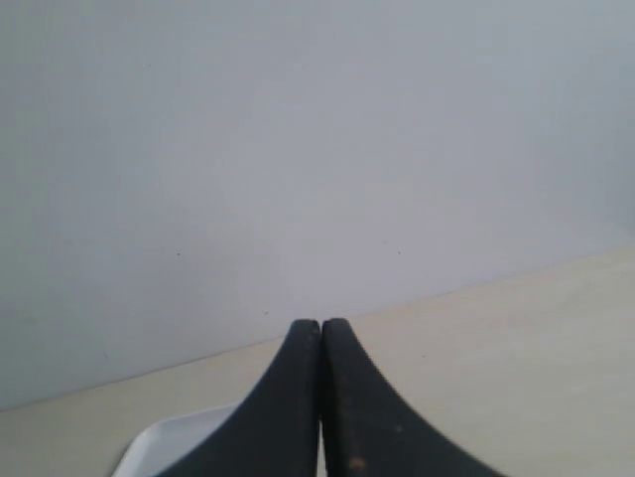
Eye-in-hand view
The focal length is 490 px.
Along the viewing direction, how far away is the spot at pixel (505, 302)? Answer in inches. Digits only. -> 25.4
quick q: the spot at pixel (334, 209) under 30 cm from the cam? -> Nope
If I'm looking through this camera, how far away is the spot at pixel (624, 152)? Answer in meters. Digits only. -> 0.648
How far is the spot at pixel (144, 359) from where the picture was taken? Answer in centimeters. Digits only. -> 72.5
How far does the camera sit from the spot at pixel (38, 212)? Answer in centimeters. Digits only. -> 65.3
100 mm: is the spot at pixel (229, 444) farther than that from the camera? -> Nope
